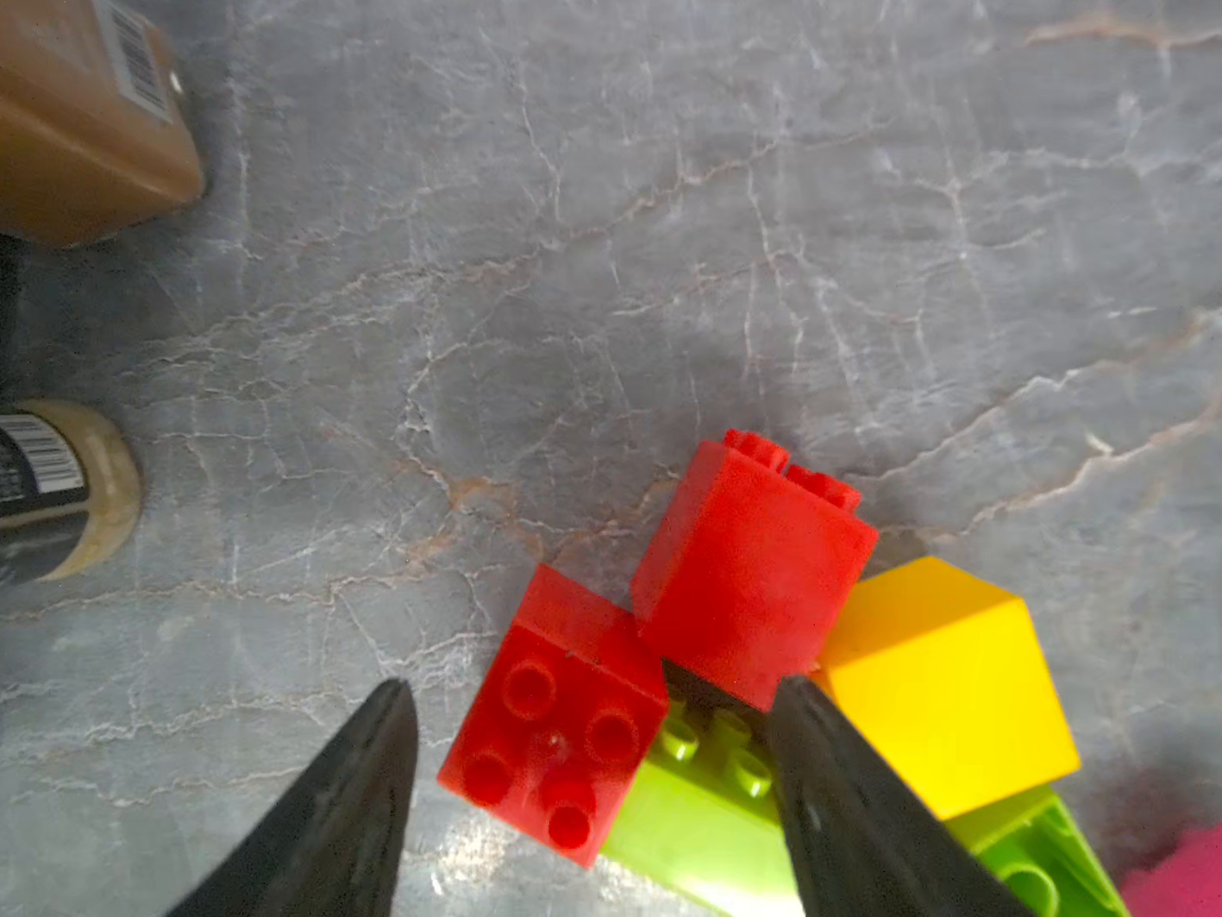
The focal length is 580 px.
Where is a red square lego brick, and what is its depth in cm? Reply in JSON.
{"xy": [565, 717], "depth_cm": 10.3}
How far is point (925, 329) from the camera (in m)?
0.14
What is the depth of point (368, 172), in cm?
14.3
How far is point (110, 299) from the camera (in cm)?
14.6
